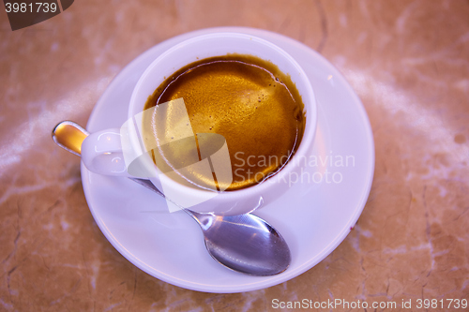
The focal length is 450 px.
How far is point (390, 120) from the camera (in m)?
0.226
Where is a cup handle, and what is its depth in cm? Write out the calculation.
Pixel: (104, 153)
Edges: (92, 133), (118, 175)
Size in pixels = sqrt((118 - 92)**2 + (175 - 133)**2) = 49 px
True size ~ 1.8 cm
Distance from the camera = focal length * true size / size in pixels = 450 * 1.8 / 49 = 16.5 cm
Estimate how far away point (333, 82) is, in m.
0.196
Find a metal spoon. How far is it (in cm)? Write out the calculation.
Pixel: (218, 231)
Edges: (54, 128), (287, 267)
Size in pixels = sqrt((287 - 54)**2 + (267 - 128)**2) = 271 px
True size ~ 11.2 cm
Distance from the camera = focal length * true size / size in pixels = 450 * 11.2 / 271 = 18.6 cm
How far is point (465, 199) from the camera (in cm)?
21.4
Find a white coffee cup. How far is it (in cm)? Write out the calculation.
Pixel: (175, 191)
Edges: (91, 170), (309, 81)
Size in pixels = sqrt((309 - 91)**2 + (170 - 81)**2) = 235 px
True size ~ 8.9 cm
Distance from the camera = focal length * true size / size in pixels = 450 * 8.9 / 235 = 17.0 cm
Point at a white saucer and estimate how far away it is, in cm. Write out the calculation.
Pixel: (290, 213)
Edges: (98, 224), (371, 151)
Size in pixels = sqrt((371 - 98)**2 + (224 - 151)**2) = 283 px
True size ~ 11.8 cm
Distance from the camera = focal length * true size / size in pixels = 450 * 11.8 / 283 = 18.8 cm
